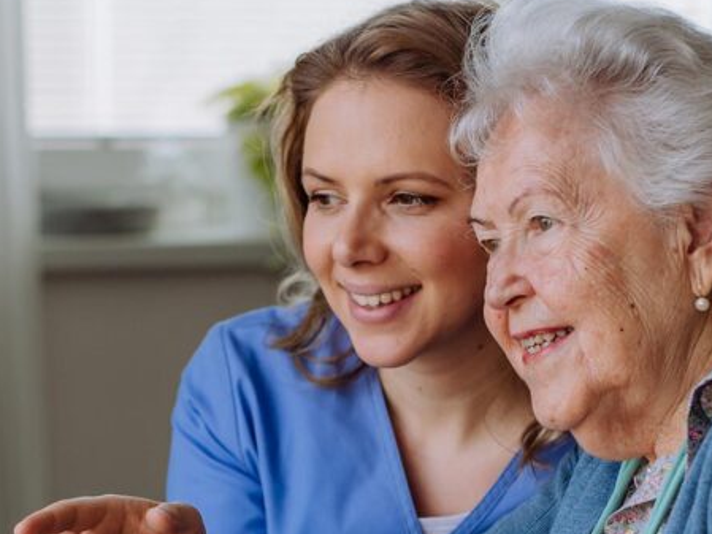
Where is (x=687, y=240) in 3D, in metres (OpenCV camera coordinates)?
(0.21, -0.02, 1.22)

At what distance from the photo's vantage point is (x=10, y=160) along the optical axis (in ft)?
8.47

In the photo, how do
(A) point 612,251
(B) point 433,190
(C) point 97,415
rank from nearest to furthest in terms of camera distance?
1. (A) point 612,251
2. (B) point 433,190
3. (C) point 97,415

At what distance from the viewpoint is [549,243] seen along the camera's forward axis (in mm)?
1250

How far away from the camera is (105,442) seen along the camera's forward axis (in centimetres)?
281

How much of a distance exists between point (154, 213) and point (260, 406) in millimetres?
1217

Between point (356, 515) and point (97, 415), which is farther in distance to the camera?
point (97, 415)

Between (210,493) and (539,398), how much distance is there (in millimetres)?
469

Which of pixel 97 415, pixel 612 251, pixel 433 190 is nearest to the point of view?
pixel 612 251

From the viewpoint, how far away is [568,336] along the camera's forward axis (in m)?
1.25

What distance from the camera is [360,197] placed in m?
1.52

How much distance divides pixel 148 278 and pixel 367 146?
52.7 inches

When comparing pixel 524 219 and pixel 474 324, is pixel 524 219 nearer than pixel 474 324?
Yes

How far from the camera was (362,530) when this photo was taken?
5.21 feet

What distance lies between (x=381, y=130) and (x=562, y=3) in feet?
0.85

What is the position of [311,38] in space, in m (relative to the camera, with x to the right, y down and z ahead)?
(-0.07, -0.35, 2.97)

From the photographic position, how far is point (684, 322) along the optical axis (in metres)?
1.24

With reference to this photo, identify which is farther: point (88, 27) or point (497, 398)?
point (88, 27)

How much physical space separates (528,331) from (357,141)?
31cm

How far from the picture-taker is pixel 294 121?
5.28 ft

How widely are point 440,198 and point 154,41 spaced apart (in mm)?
1473

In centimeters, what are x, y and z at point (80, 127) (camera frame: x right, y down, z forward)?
(-42, -21, 289)

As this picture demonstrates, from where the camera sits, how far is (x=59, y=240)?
9.10ft
